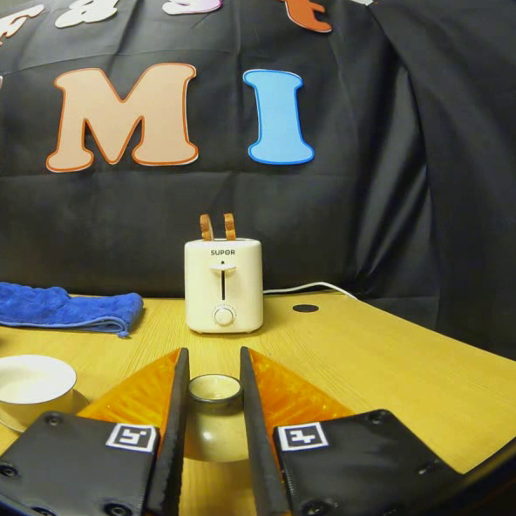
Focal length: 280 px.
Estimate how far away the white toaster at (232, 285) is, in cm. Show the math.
True span ≈ 12.8 cm
Edge pixels: (185, 286), (262, 285)
Apparent span = √((262 - 185)² + (286 - 285)²) = 77 px
Depth = focal length × true span / apparent span = 280 × 12.8 / 77 = 46.5 cm
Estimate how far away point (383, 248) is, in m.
0.641
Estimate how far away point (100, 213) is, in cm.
65.3
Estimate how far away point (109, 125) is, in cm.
62.3
